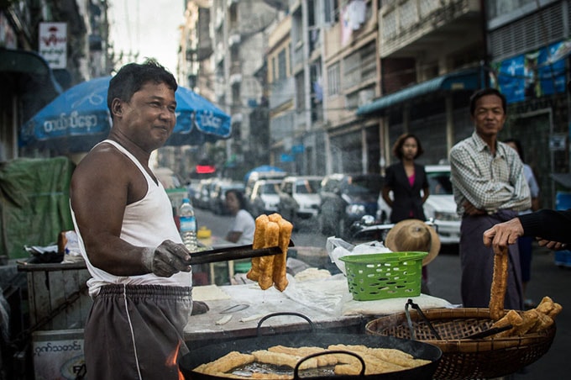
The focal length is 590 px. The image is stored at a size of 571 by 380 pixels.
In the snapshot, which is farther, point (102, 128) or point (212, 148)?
point (212, 148)

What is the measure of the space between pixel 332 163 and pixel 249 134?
19.0 metres

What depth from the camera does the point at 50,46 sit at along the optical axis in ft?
48.3

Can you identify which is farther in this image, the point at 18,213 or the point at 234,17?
the point at 234,17

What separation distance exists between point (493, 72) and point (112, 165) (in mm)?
16036

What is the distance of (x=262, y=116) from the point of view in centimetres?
4991

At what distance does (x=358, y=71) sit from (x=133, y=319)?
26.3m

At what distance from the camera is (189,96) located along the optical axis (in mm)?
7820

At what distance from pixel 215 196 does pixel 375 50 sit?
1105 cm

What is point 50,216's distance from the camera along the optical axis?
276 inches

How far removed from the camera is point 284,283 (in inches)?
107

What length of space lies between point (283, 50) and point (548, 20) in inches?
1096

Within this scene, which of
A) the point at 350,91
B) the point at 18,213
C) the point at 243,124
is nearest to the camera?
the point at 18,213

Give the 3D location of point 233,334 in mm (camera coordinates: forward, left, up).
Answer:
(3182, 279, -778)

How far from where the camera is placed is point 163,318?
2418 mm

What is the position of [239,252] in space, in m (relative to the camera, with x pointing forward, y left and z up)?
(2.11, 0.16, -0.22)

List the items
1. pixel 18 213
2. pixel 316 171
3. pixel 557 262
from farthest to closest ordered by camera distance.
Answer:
pixel 316 171
pixel 557 262
pixel 18 213

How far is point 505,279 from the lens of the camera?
9.19 feet

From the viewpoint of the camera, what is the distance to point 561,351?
5.42 metres

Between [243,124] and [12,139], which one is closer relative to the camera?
[12,139]

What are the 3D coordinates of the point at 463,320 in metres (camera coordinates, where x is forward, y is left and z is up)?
(3.07, -0.93, -0.68)

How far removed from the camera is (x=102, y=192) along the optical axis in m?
2.25

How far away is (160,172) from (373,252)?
14.2ft
